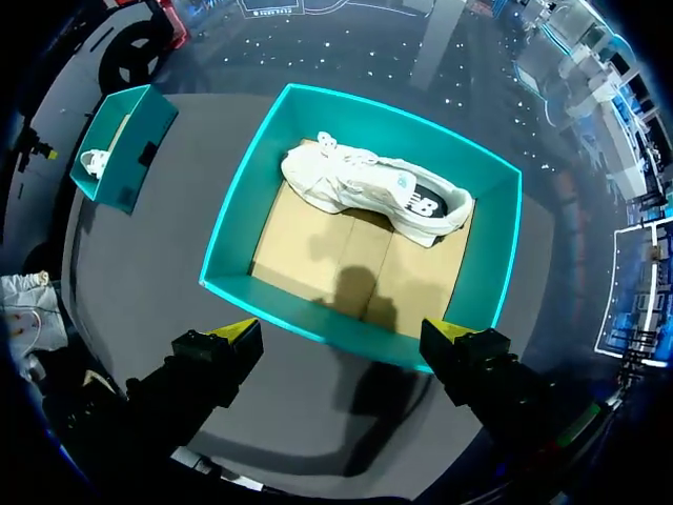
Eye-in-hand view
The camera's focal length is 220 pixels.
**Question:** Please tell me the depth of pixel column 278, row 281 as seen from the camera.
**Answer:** 35.9 cm.

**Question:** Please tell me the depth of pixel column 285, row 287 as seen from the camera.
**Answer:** 35.8 cm.

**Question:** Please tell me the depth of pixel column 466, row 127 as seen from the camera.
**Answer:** 39.8 cm.

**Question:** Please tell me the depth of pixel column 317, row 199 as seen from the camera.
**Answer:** 34.2 cm.

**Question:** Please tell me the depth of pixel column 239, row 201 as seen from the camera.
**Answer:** 26.1 cm.

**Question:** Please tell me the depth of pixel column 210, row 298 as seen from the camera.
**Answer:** 36.4 cm.

